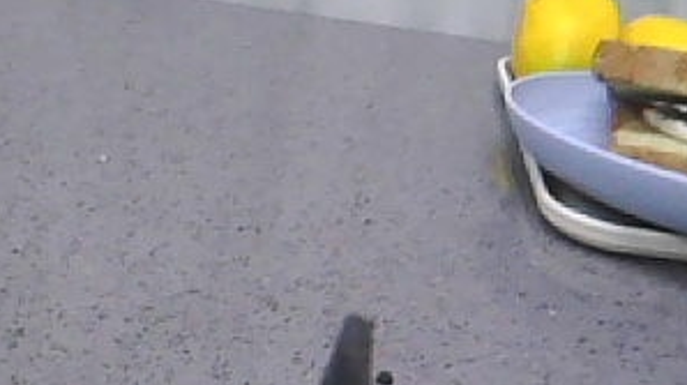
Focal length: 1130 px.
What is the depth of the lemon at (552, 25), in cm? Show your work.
Real size ≈ 5.7 cm
Opposite edges: (517, 25), (618, 25)
Apparent size = 618 - 517 = 101 px
Depth = focal length · real size / apparent size = 1130 · 5.7 / 101 = 63.8 cm
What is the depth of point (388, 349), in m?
0.38
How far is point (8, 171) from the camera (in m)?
0.48
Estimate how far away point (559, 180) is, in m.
0.52
